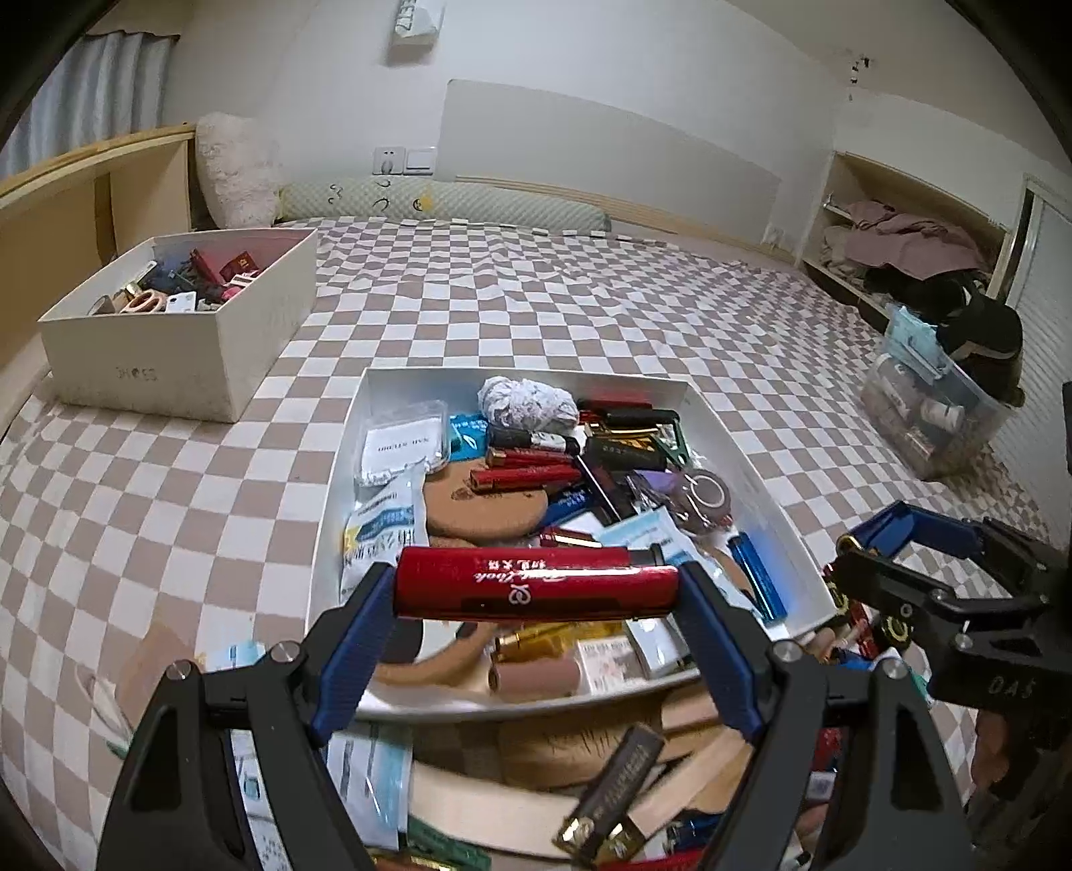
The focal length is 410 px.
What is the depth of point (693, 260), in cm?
98.3
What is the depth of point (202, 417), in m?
0.30
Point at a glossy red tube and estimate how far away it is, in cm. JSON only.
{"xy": [437, 581], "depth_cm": 10.8}
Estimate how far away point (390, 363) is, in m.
0.42
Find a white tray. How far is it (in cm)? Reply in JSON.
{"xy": [385, 388], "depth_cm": 33.6}
